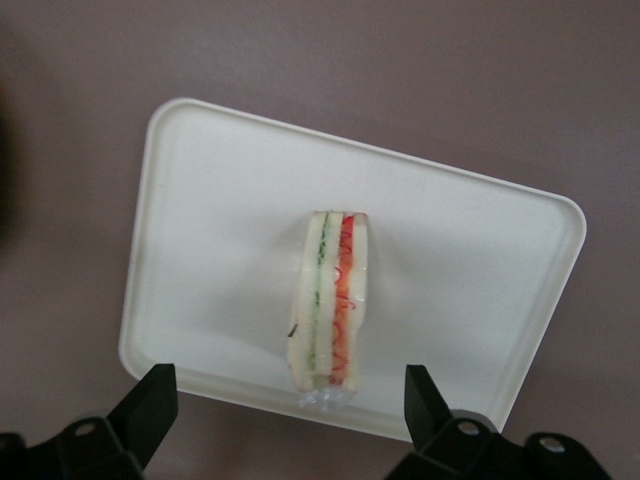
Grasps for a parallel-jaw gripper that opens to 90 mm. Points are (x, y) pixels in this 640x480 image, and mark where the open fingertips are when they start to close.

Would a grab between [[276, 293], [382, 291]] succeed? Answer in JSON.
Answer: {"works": true}

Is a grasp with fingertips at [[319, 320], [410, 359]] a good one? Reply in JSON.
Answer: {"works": false, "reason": "finger_hits_object"}

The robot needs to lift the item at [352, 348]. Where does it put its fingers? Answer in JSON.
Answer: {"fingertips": [[279, 309], [375, 317]]}

